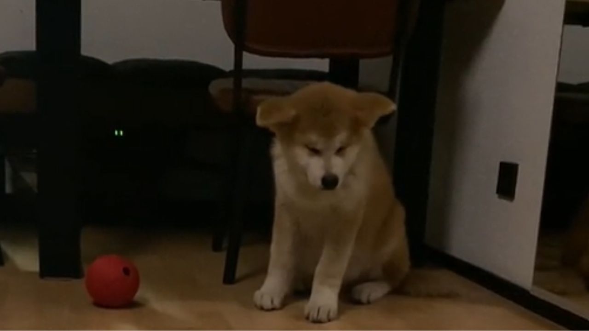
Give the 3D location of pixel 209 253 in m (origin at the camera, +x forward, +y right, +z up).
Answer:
(2.67, -0.27, -0.28)

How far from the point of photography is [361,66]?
321 cm

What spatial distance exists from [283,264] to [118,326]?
457 mm

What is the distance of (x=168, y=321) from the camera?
76.6 inches

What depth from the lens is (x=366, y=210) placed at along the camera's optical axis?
2.16m

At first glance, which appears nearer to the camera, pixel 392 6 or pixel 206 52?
pixel 392 6

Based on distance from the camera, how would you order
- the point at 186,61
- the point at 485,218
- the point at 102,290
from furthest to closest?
the point at 186,61 > the point at 485,218 > the point at 102,290

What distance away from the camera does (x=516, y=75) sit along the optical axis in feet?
7.63

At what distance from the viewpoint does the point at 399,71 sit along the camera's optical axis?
2.47 metres

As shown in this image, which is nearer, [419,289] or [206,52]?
[419,289]

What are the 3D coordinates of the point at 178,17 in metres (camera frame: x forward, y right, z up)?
(3.49, -0.48, 0.62)

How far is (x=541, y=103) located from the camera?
2209 millimetres

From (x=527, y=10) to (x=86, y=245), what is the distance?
1491mm

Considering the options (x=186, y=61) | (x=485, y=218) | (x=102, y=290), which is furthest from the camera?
(x=186, y=61)

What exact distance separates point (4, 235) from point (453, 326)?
4.96 ft

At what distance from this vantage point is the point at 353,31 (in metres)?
2.19

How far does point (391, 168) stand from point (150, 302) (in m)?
1.04

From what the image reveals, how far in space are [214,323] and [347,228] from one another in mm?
394

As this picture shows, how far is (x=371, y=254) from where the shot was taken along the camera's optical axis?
87.6 inches

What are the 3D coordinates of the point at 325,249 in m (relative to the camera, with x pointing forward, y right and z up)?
(2.06, 0.08, -0.21)

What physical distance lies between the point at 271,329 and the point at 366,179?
0.44m

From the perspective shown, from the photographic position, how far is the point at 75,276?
7.32 ft
